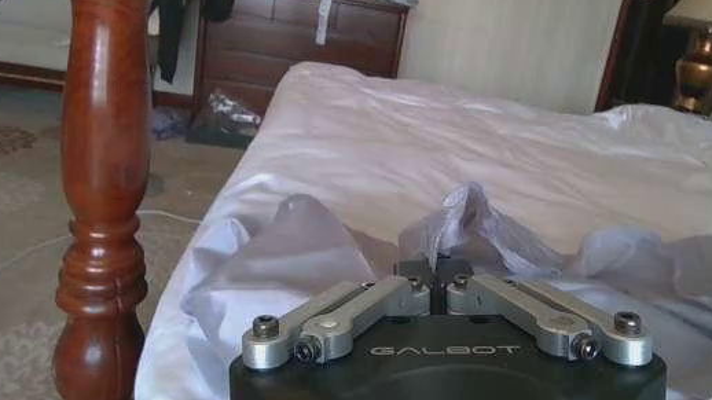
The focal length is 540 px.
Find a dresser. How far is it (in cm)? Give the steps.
Position in the image: (246, 51)
Edges: (198, 41), (397, 66)
Apparent span = sqrt((397 - 198)^2 + (66 - 41)^2) = 201 px
True span: about 115.6 cm
Distance from the camera = focal length * true span / apparent span = 540 * 115.6 / 201 = 310.6 cm
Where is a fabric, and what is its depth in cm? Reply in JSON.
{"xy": [377, 147], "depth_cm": 84.3}
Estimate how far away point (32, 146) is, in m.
2.397
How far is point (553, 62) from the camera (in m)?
3.904
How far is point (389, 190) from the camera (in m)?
0.688
